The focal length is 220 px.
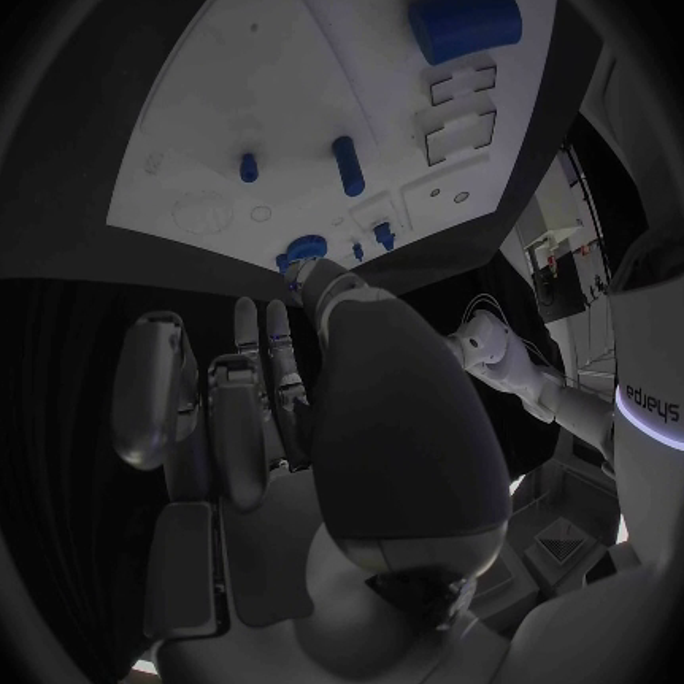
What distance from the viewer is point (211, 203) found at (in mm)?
159

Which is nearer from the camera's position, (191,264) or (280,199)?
(280,199)

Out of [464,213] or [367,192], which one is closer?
[367,192]

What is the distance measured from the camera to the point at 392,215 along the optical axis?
0.26 m

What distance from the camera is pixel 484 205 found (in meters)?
0.28

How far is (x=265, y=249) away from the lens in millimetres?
266

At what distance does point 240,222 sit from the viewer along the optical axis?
0.655 feet

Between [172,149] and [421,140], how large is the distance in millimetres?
195

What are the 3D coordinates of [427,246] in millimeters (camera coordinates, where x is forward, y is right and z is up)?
(410, 180, 158)

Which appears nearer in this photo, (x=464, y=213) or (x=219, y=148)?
(x=219, y=148)

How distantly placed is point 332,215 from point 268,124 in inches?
5.44

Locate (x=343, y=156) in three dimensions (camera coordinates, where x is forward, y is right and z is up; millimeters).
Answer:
(132, 3, 107)

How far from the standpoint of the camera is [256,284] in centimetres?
36.5

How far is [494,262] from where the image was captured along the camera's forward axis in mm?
1143

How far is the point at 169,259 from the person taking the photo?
0.20 m

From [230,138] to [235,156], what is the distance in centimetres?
1.4

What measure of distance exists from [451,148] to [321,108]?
0.12m
